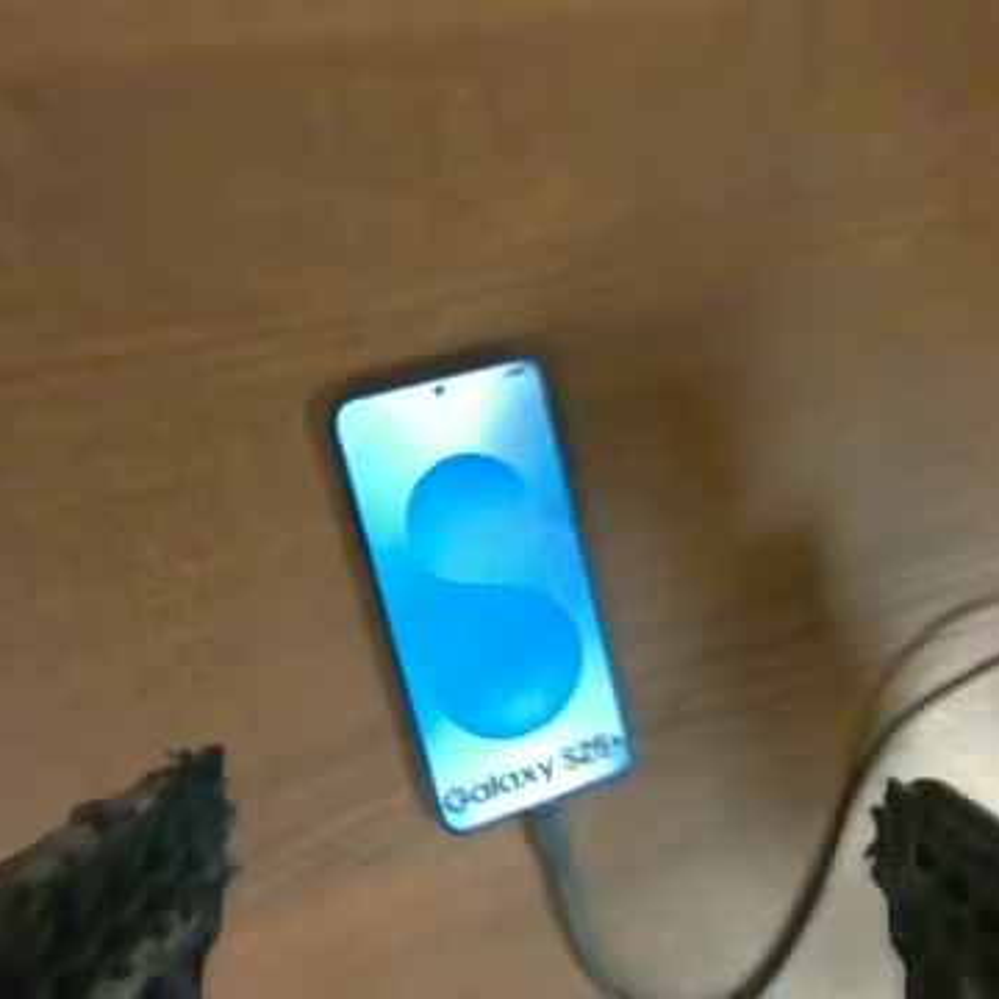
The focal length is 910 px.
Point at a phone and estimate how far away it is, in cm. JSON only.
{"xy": [448, 445], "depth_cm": 30.7}
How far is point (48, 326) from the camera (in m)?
0.272
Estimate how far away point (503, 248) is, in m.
0.317
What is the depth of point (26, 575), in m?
0.274
